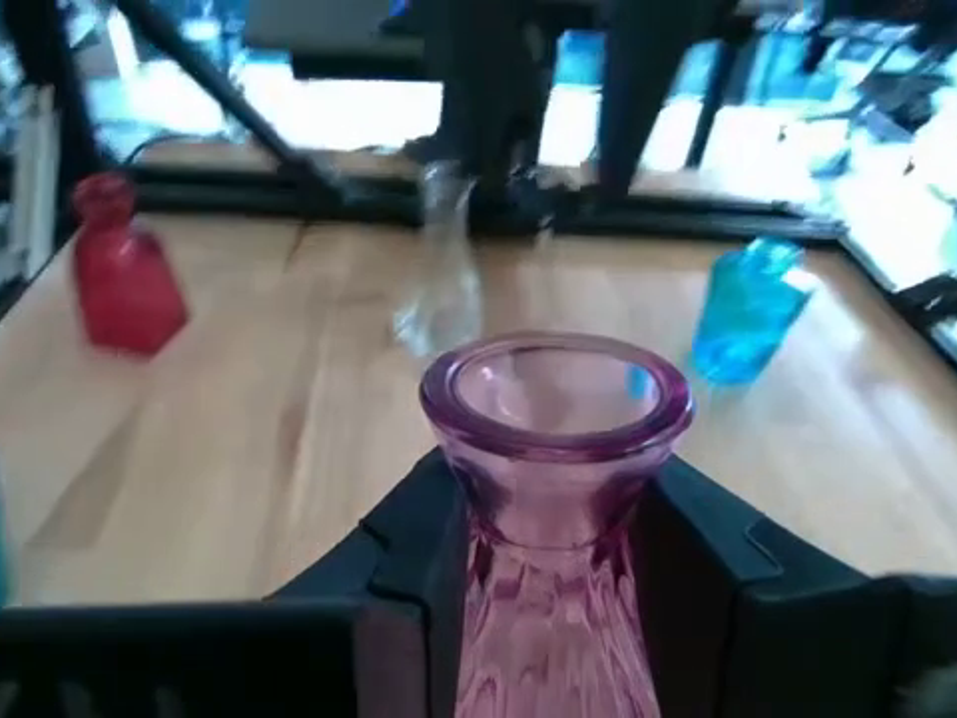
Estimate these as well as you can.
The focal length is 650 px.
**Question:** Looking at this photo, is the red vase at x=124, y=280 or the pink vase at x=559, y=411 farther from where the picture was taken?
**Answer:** The red vase.

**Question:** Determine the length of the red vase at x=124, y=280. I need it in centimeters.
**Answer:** Approx. 12 cm.

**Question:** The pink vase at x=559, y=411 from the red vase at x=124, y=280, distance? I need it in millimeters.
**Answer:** Approx. 401 mm.

